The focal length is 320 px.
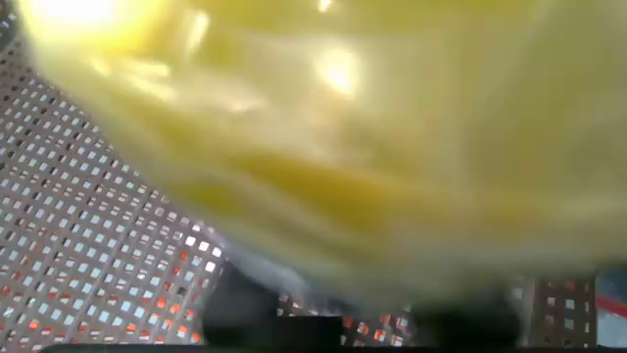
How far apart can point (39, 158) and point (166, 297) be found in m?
0.161

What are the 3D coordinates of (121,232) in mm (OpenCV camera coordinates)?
(-143, 39, 239)

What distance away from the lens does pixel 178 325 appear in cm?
21.9

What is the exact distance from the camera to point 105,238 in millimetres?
239

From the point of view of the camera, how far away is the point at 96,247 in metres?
0.238

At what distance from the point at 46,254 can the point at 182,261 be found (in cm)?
10.8

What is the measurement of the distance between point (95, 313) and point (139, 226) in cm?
6.5

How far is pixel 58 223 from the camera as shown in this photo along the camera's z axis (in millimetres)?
245

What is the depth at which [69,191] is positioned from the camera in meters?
0.251

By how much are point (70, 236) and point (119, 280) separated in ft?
0.180

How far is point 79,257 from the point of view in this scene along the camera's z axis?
0.237 meters

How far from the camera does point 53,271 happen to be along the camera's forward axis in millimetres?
236

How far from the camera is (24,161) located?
0.260 m

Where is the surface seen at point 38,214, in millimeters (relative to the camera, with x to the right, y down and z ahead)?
(-215, 26, 248)

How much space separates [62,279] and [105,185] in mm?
74

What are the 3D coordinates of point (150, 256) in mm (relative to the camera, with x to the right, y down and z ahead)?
(-119, 55, 233)

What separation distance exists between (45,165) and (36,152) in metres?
0.015

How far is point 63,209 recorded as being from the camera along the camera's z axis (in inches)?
9.74
